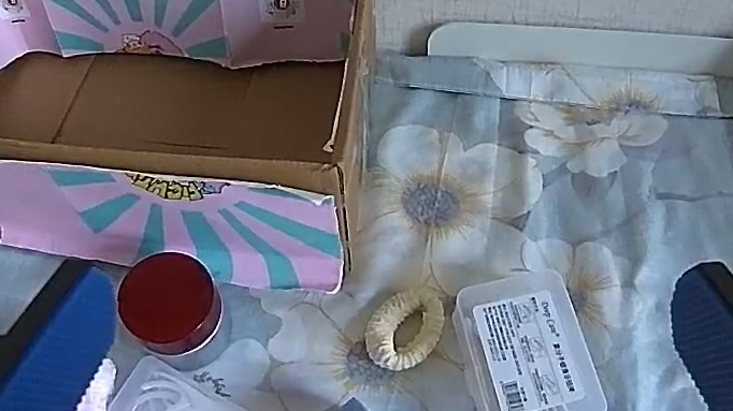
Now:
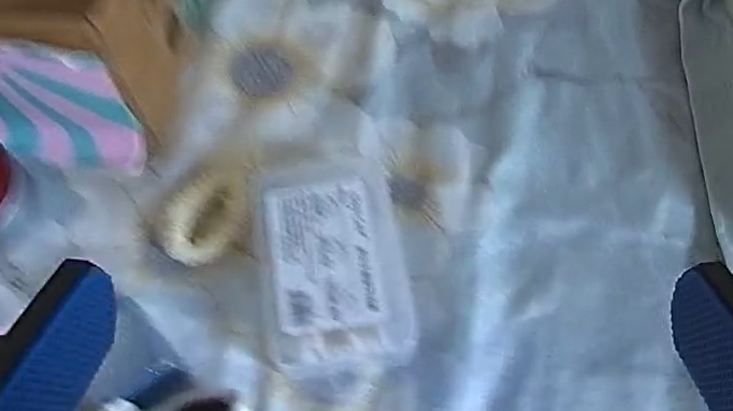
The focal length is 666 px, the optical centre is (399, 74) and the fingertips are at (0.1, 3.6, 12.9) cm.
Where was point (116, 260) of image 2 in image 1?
[318, 371]
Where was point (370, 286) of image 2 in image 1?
[568, 374]
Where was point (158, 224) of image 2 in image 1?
[366, 339]
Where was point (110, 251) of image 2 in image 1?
[310, 364]
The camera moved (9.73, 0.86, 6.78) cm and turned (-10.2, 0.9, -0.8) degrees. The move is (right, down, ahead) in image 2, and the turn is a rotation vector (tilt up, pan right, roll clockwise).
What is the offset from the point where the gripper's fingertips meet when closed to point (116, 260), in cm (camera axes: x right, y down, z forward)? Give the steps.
Match in image 1: (318, 371)
Lens distortion: too large to triangulate
Estimated depth ~ 31.7 cm
Right of the camera ~ -14.9 cm
Down from the camera ~ 9.8 cm
Offset = (right, down, depth) - fingertips = (-14.9, 9.8, 31.7) - (0.1, 3.6, 12.9) = (-15.0, 6.2, 18.8) cm
Is that point where the fingertips would close? no
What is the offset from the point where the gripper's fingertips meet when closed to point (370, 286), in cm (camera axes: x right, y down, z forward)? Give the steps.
Match in image 1: (568, 374)
Lens distortion: too large to triangulate
Estimated depth ~ 30.7 cm
Right of the camera ~ -1.4 cm
Down from the camera ~ 10.2 cm
Offset = (right, down, depth) - fingertips = (-1.4, 10.2, 30.7) - (0.1, 3.6, 12.9) = (-1.5, 6.6, 17.8) cm
Is that point where the fingertips would close? no
